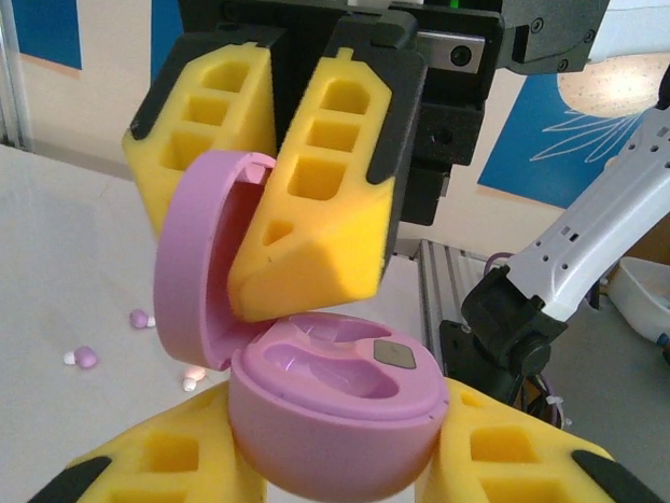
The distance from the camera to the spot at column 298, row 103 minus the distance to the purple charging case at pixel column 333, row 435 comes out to seven centimetres.
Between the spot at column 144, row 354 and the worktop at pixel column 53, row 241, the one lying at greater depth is the worktop at pixel column 53, row 241.
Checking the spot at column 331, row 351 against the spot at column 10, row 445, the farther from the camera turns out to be the spot at column 10, row 445.
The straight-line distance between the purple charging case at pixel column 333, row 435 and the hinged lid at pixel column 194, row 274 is three centimetres.
